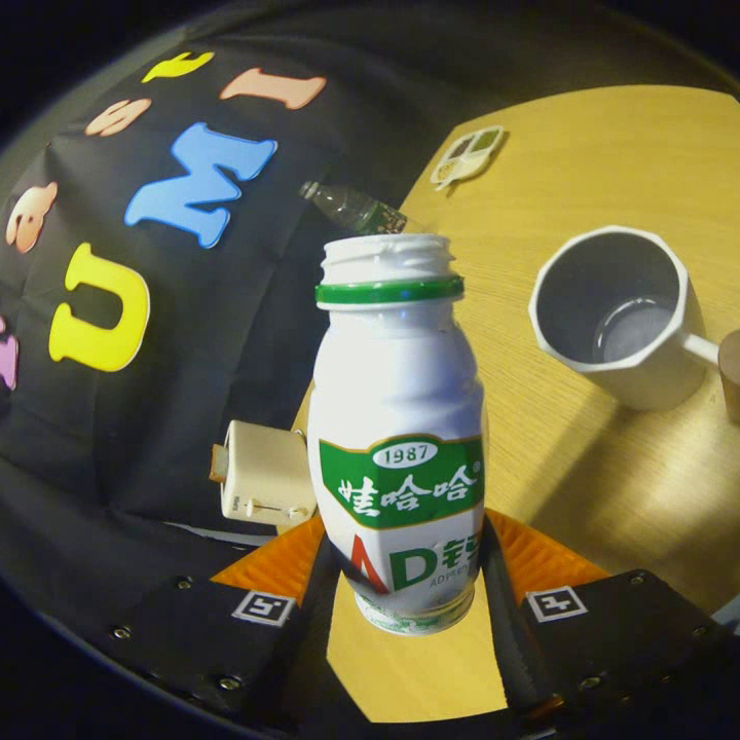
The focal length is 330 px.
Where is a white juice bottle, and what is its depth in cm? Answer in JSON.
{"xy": [397, 432], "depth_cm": 8.0}
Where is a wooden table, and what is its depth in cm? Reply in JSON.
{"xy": [672, 493], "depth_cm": 15.1}
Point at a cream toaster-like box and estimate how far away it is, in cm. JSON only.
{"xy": [261, 473], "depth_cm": 43.6}
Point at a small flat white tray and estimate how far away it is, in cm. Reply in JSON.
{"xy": [469, 156], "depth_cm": 46.4}
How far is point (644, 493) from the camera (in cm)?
16.7
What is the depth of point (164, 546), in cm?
59.1
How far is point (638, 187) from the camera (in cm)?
22.3
